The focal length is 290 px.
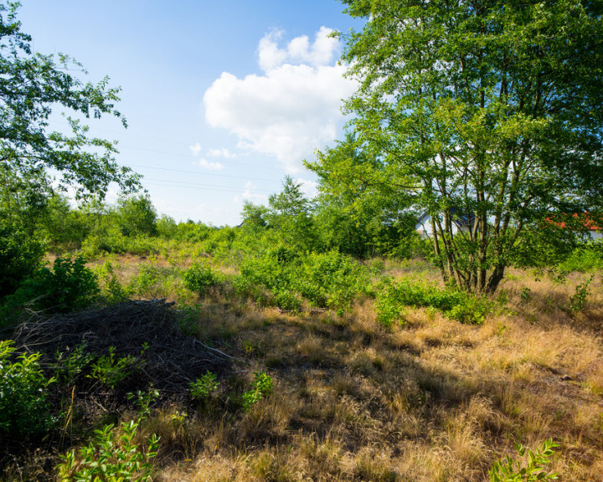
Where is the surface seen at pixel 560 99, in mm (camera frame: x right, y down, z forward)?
(6700, -3648, 7367)

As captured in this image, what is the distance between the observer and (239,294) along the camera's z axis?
8492 mm

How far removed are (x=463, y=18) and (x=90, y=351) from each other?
36.6ft

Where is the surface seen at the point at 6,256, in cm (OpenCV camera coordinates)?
(-705, 37, 680)

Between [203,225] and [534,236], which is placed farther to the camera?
[203,225]

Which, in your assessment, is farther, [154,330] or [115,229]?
[115,229]

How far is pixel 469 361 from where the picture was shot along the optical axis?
4.96m

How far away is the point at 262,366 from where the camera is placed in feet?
15.1

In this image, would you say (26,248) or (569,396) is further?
(26,248)

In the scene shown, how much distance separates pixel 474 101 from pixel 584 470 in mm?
8307

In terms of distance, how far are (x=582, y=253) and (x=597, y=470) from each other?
6838mm

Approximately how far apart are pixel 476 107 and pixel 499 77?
1287 millimetres

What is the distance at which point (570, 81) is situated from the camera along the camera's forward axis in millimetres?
6949

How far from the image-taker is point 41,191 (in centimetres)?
965

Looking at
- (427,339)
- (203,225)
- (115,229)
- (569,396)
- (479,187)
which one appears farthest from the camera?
(203,225)

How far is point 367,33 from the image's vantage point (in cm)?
852

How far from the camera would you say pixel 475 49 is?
24.5 feet

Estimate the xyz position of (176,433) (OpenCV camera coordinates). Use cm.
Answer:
(-132, 202, 300)

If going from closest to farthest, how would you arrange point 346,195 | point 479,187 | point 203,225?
point 479,187 < point 346,195 < point 203,225

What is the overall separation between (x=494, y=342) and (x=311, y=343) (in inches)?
142

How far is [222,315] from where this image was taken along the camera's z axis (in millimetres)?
6812

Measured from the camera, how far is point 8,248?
692 centimetres

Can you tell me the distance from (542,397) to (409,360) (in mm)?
1767
